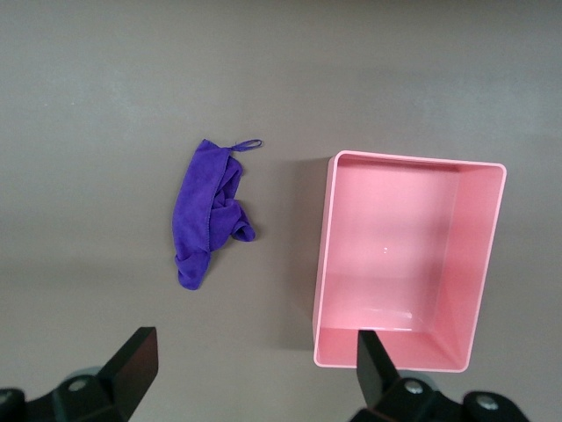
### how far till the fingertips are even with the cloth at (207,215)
I'd say 0.361 m.

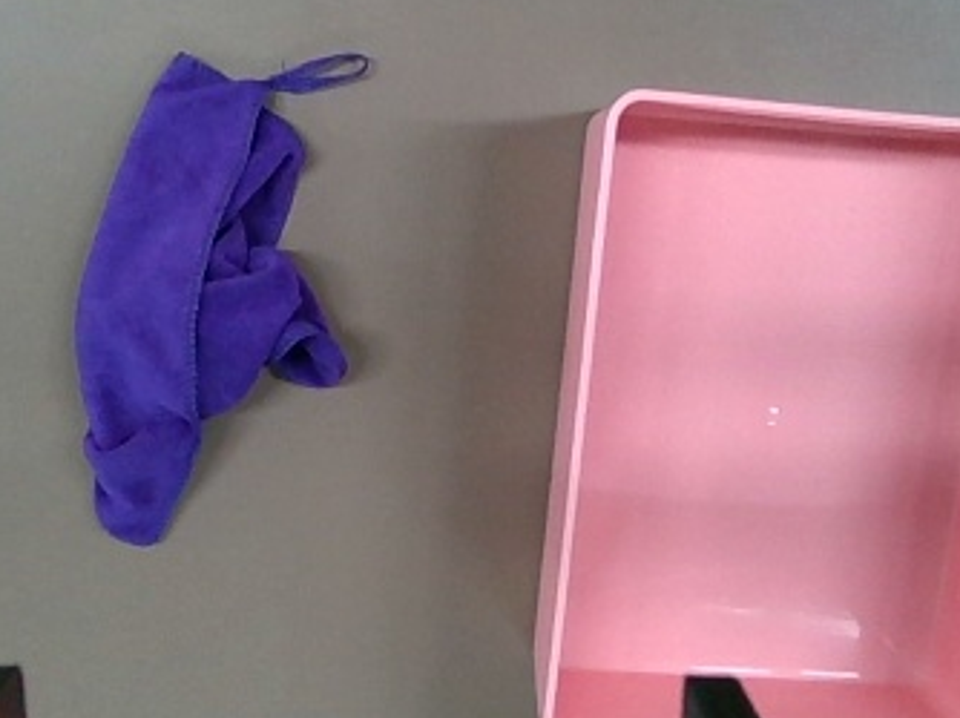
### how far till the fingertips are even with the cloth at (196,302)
I'd say 0.361 m.

